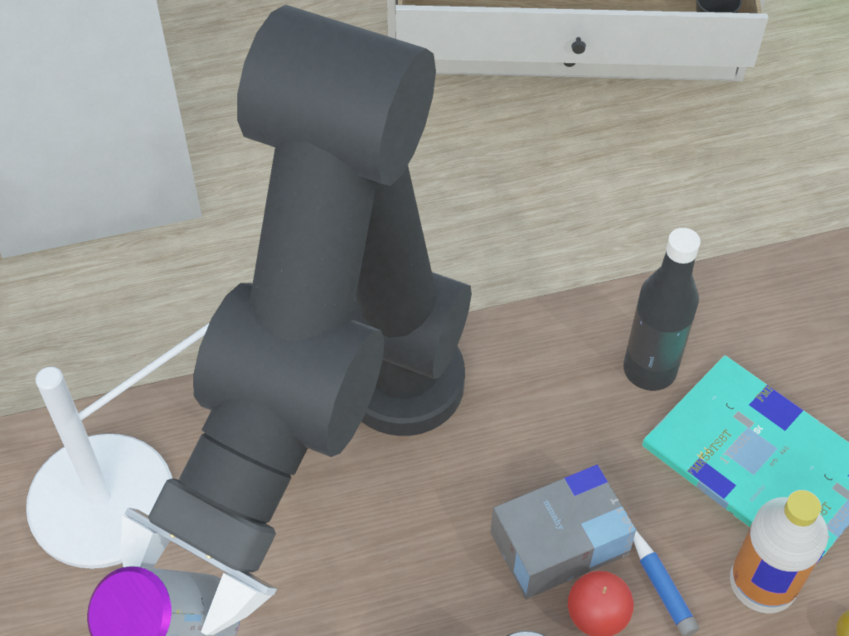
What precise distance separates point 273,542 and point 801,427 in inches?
22.39

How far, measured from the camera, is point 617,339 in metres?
1.516

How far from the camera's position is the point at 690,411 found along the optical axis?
144.7cm

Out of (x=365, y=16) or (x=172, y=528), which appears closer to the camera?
(x=172, y=528)

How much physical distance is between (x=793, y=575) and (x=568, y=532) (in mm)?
213

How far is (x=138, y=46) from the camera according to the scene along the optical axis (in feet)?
7.150

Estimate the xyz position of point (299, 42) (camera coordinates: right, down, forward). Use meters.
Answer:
(-0.086, -0.189, 0.928)

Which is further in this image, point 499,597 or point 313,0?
point 313,0

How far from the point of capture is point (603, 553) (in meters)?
1.332

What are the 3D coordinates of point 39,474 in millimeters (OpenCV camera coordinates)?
(-399, 162, 1401)

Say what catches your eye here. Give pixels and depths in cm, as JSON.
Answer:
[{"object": "box", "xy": [561, 531], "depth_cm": 131.8}]

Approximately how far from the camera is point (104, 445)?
4.662 feet

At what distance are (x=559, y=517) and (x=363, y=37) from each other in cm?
57.9

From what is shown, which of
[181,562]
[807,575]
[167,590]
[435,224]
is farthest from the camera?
[435,224]

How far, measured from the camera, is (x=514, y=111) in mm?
2723

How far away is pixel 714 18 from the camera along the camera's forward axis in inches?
97.32

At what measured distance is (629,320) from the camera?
1.530 m

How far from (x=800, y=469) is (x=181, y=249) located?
4.684 ft
